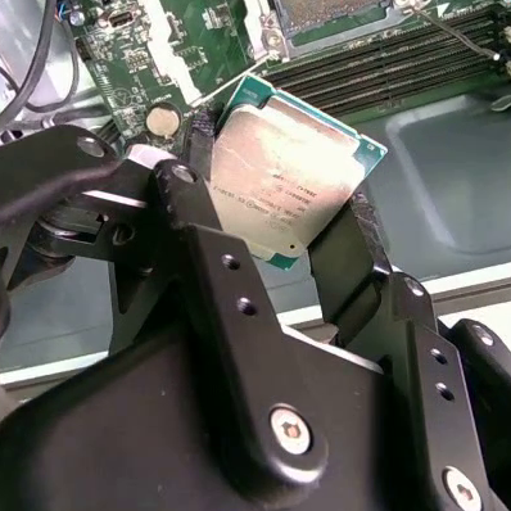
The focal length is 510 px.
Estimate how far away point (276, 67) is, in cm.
29.2
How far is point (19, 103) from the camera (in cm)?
23.6
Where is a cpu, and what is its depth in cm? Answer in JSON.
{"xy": [285, 185], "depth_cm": 14.4}
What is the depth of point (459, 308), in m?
0.19
